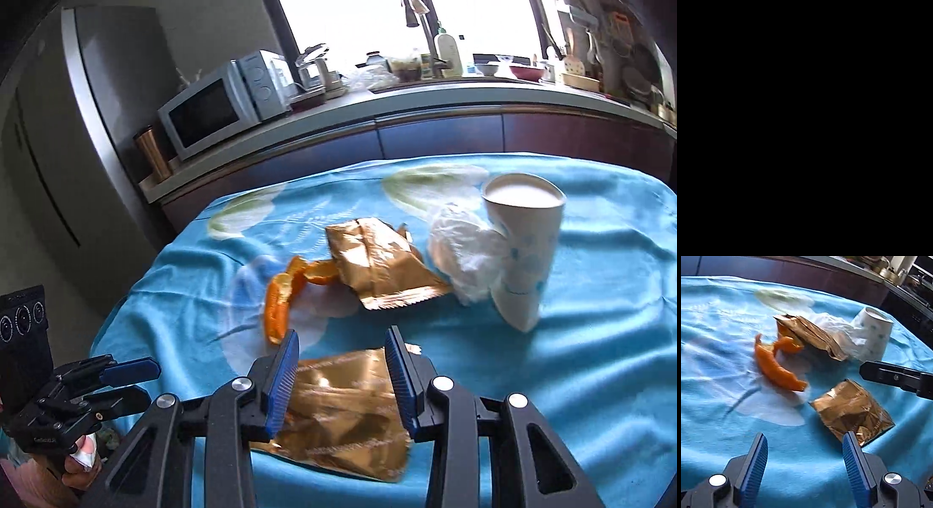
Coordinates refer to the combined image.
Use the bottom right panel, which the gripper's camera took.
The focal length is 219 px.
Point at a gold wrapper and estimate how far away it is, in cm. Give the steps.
Location: (852, 411)
Opposite edges: (834, 387), (870, 440)
Size in pixels = sqrt((870 - 834)^2 + (440 - 387)^2) = 64 px
Actual size: about 6.8 cm
Distance = focal length * actual size / size in pixels = 219 * 6.8 / 64 = 23.3 cm
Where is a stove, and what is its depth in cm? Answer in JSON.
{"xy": [926, 292], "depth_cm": 139.3}
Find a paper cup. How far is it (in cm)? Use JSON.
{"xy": [875, 334], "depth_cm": 32.2}
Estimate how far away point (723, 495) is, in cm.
7.0
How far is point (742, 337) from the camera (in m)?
0.265
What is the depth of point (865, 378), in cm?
21.9
